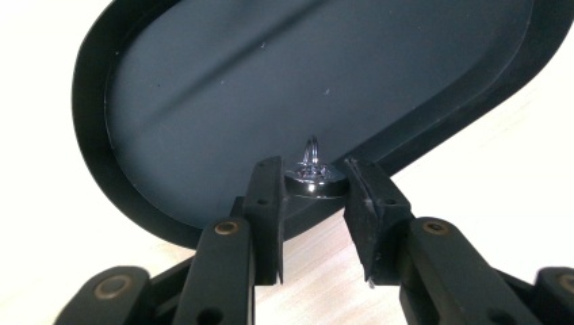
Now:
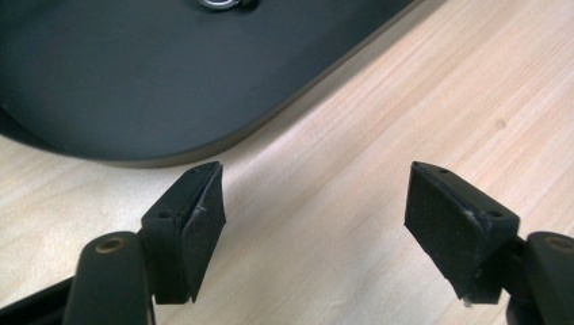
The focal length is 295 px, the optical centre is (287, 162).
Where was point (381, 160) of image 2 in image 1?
hidden
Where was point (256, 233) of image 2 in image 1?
[288, 278]
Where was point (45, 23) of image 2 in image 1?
[159, 127]
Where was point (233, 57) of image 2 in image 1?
[287, 160]
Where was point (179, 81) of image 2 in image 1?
[248, 176]
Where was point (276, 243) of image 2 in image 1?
[300, 285]
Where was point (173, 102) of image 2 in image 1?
[243, 190]
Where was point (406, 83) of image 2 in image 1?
[411, 185]
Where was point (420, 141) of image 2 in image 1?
hidden
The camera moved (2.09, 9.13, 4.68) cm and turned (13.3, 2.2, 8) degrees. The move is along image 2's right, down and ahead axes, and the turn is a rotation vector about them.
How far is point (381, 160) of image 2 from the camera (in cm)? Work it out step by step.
In image 1: hidden, so can't triangulate
Depth by eye: about 14.3 cm
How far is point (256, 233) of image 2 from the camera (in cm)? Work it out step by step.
In image 1: (288, 278)
Lens distortion: small
With the camera's turn undone = (288, 278) rotated by (-13.3, -2.2, -8) degrees = (300, 366)
Parallax in y = 366 - 233 = 133 px
Pixels from centre = 366 - 162 = 204 px
Depth = (focal length * move down - pixels from centre * move ahead) / parallax = (295 * 9.13 - 204 * 4.68) / 133 = (2693.35 - 954.72) / 133 = 1738.63 / 133 = 13.1 cm
